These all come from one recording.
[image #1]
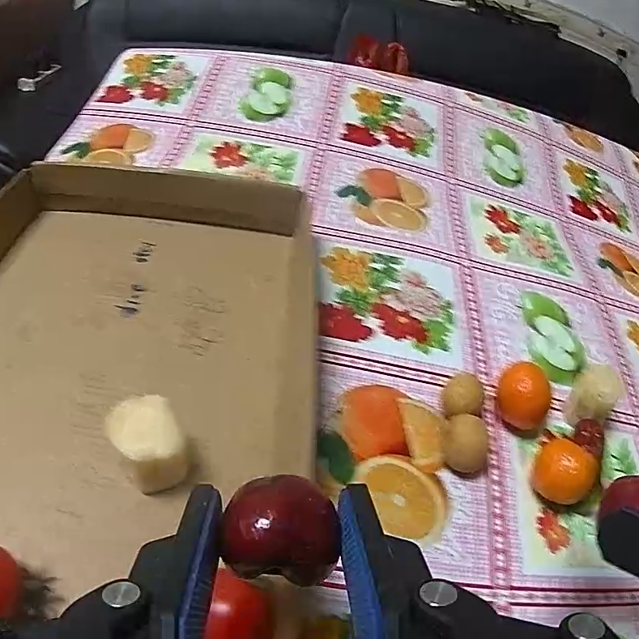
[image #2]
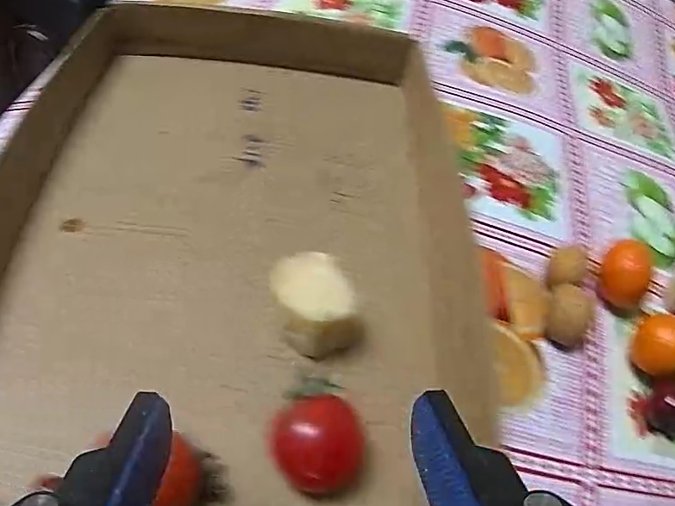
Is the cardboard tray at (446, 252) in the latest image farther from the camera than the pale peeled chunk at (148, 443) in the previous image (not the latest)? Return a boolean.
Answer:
True
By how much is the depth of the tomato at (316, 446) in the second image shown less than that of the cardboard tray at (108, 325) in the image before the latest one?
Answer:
4.0 in
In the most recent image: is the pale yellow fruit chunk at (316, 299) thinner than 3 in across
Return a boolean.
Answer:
True
